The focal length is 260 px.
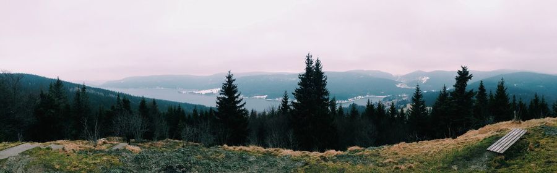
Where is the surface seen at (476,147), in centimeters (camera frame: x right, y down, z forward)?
(1134, 353, 1473)

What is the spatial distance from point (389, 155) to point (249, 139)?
2476 cm

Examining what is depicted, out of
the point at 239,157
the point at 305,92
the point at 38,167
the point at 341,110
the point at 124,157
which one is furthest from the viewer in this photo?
the point at 341,110

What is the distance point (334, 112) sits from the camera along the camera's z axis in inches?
2260

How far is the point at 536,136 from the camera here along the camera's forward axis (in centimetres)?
1428

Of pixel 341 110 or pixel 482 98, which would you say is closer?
pixel 482 98

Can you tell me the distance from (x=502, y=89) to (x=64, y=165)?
6792cm

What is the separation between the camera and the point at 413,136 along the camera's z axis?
50.4 meters

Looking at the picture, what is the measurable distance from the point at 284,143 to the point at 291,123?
4.04m

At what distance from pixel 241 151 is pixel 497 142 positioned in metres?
16.9

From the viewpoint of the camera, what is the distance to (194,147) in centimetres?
2214

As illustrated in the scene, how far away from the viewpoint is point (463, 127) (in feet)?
124

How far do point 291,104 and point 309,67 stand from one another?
5.38m

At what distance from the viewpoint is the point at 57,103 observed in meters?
48.7

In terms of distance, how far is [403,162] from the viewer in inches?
599

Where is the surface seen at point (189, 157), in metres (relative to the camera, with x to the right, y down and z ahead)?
(-5.86, 4.68, 16.81)

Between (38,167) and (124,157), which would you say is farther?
(124,157)

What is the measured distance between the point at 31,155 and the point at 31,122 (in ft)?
131

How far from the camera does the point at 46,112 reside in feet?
150

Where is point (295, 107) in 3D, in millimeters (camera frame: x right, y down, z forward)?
(2163, 2635, 32625)

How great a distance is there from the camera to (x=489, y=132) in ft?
61.6

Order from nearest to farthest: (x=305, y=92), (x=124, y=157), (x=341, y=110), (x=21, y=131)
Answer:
1. (x=124, y=157)
2. (x=305, y=92)
3. (x=21, y=131)
4. (x=341, y=110)

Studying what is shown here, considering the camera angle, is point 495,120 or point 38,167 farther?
point 495,120
